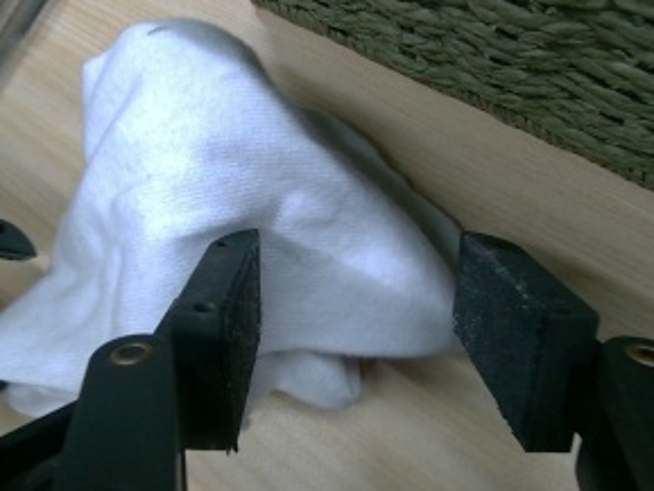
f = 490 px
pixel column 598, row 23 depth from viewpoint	8.5 centimeters
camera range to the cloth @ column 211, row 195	9.2 centimeters
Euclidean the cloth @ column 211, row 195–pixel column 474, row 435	8.9 centimeters
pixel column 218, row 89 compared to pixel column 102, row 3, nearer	pixel column 218, row 89
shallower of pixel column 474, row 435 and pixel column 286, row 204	pixel column 286, row 204
